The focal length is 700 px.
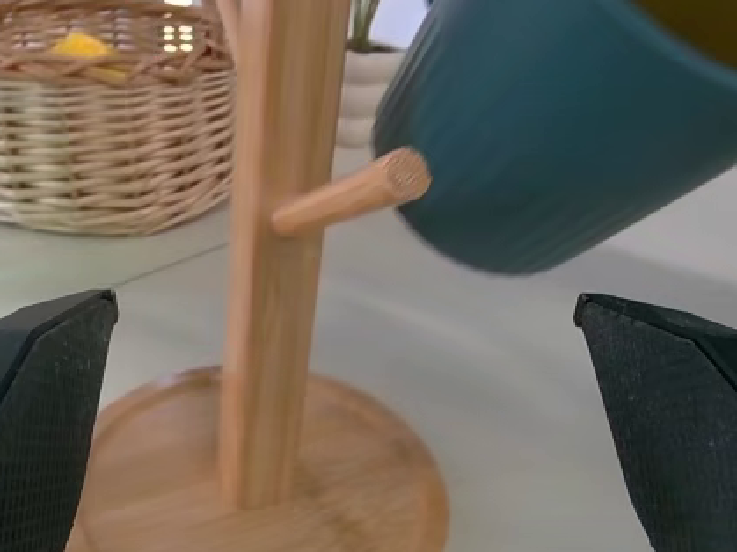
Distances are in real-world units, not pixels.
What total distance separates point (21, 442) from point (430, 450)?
0.20 metres

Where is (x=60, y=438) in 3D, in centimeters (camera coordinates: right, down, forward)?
(-3.5, 1.9, 7.7)

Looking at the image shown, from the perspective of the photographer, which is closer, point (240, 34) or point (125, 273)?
point (240, 34)

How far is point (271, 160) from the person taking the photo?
0.544 ft

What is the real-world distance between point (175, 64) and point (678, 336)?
33.8 centimetres

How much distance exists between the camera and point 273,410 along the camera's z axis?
20.3cm

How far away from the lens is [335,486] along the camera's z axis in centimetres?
23.6

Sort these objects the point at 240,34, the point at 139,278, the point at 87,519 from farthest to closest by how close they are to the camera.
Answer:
the point at 139,278 > the point at 87,519 > the point at 240,34

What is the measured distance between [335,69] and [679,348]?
0.348 feet

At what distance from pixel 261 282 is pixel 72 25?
0.38m

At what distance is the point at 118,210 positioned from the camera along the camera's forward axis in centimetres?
38.4

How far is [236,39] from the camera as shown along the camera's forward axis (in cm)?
16.6

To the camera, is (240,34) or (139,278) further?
(139,278)

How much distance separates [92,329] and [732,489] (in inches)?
3.02

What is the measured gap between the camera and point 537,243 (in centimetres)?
18.3

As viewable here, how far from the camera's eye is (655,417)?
8.7cm

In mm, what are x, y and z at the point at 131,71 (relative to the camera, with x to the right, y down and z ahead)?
(-123, -107, 348)

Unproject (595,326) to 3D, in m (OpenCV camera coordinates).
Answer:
(0.032, 0.007, 0.103)

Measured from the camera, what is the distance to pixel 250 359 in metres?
0.19

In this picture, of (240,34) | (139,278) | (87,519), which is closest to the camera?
(240,34)

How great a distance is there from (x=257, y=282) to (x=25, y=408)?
4.47 inches

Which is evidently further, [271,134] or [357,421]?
[357,421]

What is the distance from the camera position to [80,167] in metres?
0.36
